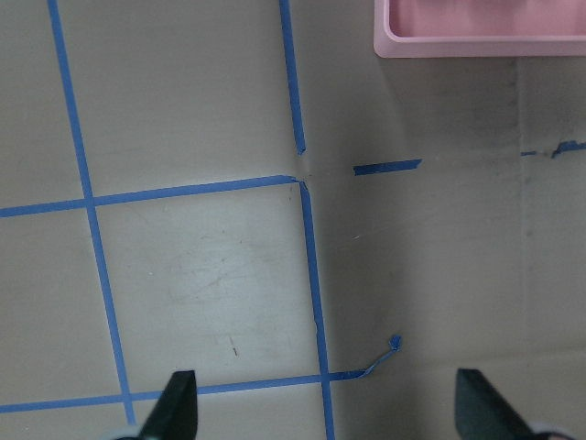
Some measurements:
- the surface at (233, 211) observed depth: 46.0cm
- the surface at (484, 222) ↔ the surface at (520, 186) distance: 5.2cm
- the surface at (336, 328) distance from viewpoint: 47.8cm
- further back: the surface at (520, 186) or the surface at (464, 417): the surface at (520, 186)
